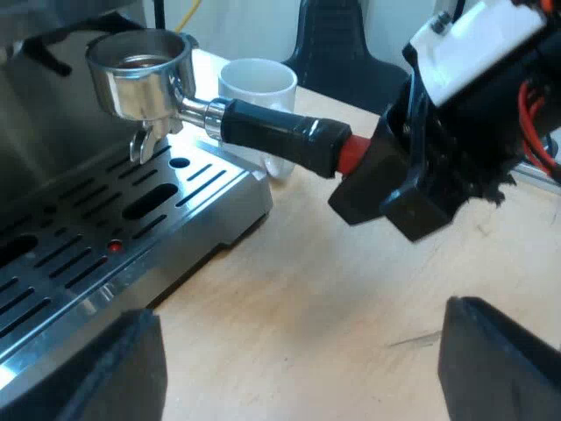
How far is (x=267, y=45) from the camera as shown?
1.51 metres

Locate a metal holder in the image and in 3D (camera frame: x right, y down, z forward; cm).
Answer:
(145, 70), at (-8.2, -8.8, 30.8)

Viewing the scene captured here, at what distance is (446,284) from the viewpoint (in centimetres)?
47.3

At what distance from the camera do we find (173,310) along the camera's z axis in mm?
423

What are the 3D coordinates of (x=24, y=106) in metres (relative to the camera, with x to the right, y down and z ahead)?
(-0.190, -0.085, 0.389)

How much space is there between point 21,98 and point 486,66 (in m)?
0.32

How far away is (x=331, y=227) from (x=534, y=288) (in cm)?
19.0

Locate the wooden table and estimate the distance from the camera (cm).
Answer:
[324,298], 44.8 cm

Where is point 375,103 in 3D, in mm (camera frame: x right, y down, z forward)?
(191, -263, 1158)

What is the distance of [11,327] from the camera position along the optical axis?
334 millimetres

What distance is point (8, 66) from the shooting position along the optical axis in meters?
0.36

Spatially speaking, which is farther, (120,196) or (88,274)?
(120,196)

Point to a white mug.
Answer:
(259, 89)

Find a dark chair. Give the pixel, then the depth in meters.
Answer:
[337,52], 1.223 meters

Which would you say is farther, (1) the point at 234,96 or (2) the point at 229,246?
(1) the point at 234,96

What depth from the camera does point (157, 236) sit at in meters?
0.40

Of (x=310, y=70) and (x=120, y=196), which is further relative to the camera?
(x=310, y=70)

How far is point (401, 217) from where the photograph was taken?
20.0 centimetres

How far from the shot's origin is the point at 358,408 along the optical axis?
37.2 centimetres

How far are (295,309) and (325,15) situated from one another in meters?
0.95

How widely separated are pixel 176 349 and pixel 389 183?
0.718 feet
